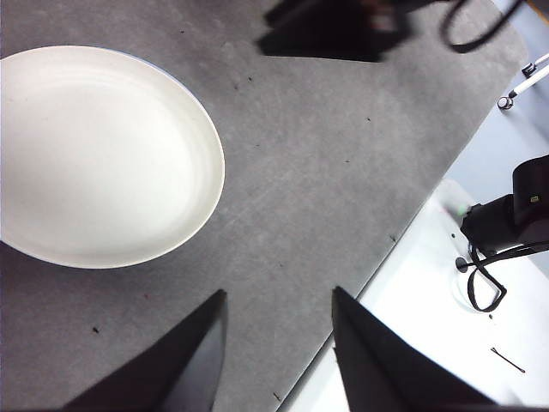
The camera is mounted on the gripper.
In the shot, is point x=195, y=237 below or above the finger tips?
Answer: above
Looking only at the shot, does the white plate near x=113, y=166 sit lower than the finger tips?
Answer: no
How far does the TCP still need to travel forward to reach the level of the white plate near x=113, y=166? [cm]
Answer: 21.7
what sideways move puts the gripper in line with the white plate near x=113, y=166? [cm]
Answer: left 14.3
